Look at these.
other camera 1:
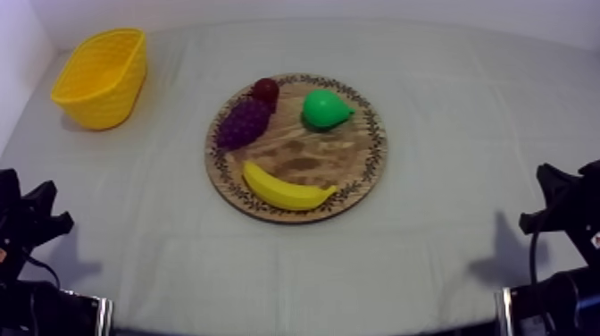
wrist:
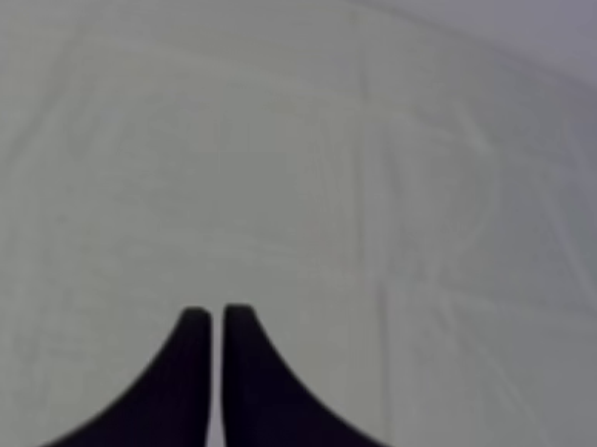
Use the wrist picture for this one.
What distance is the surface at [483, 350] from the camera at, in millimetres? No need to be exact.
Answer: 351mm
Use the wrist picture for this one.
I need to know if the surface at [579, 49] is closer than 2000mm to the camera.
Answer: yep
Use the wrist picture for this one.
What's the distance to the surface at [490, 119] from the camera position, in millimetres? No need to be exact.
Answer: 541mm
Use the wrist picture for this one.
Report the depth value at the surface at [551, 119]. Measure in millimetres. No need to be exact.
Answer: 581mm
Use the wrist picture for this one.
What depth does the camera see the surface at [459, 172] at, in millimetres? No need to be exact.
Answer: 467mm
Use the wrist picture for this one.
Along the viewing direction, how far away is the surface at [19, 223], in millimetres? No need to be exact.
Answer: 316mm
